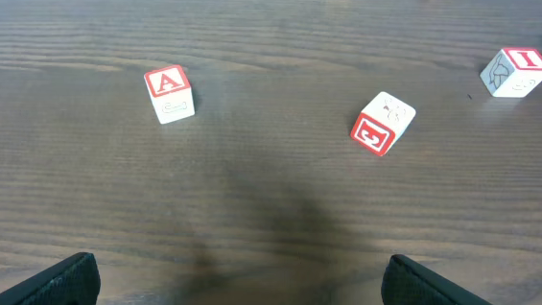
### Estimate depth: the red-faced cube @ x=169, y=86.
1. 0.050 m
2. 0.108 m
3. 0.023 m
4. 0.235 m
4. 0.235 m

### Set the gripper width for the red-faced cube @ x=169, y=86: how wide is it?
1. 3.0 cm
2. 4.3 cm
1. 3.0 cm

